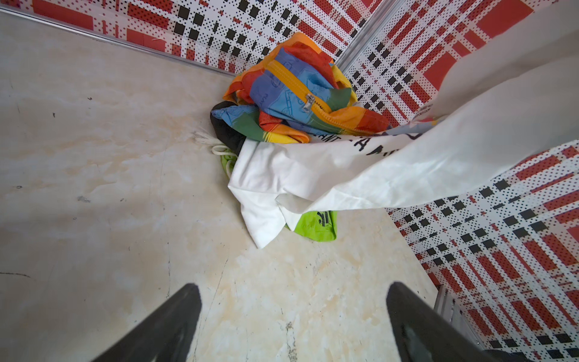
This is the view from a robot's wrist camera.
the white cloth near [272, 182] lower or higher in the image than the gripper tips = higher
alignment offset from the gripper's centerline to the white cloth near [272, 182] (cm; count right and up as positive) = -2.5, -4.3
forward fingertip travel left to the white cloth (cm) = 18.9
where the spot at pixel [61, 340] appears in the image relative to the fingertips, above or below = below
